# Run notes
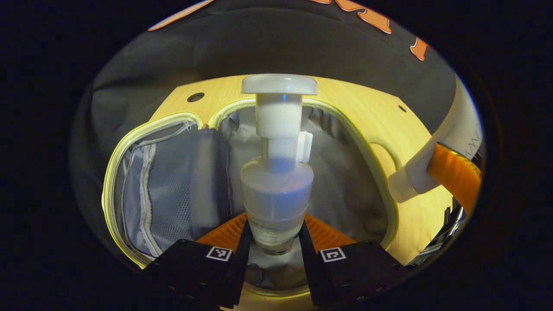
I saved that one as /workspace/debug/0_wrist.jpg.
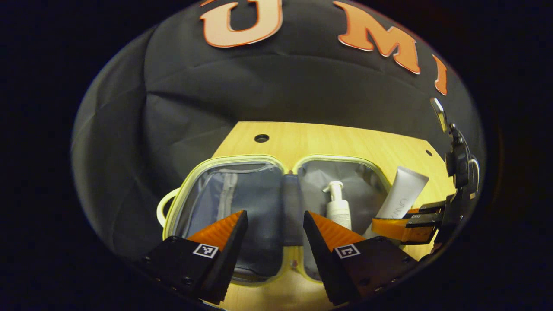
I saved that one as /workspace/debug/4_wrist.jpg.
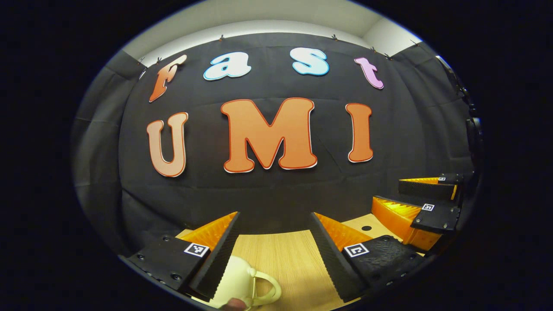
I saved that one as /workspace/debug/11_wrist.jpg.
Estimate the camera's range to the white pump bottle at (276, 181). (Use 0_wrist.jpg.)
7.8 centimeters.
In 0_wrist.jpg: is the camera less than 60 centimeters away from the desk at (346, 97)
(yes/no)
yes
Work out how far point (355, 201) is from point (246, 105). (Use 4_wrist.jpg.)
Somewhere around 51.9 centimeters.
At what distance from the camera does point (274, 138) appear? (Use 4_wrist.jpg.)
Depth: 50.2 centimeters.
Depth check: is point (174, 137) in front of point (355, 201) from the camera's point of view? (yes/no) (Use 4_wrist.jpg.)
no
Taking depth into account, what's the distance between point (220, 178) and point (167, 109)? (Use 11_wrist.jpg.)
I'd say 45.5 centimeters.
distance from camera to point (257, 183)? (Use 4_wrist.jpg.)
It's about 29.4 centimeters away.
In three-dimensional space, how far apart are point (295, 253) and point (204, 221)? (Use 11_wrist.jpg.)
Roughly 44.8 centimeters.
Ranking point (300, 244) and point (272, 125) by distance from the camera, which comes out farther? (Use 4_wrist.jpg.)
My answer is point (272, 125).
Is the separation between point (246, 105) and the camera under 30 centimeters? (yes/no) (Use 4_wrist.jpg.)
no
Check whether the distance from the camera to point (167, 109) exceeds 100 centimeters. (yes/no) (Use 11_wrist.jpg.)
no
